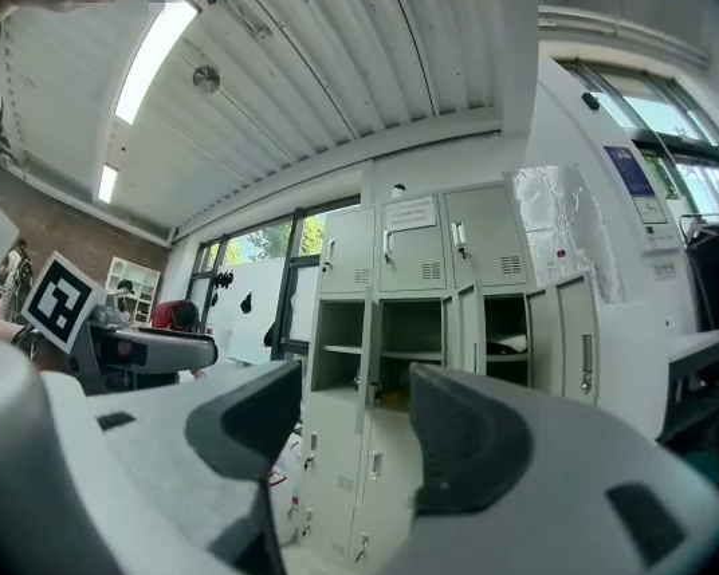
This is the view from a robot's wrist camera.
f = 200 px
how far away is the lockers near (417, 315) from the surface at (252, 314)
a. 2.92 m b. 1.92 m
b
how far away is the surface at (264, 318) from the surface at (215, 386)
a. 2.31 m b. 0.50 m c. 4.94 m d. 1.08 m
a
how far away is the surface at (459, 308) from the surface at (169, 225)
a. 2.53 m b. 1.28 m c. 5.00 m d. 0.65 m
c
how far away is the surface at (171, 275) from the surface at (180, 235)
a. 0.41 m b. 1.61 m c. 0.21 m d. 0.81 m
d
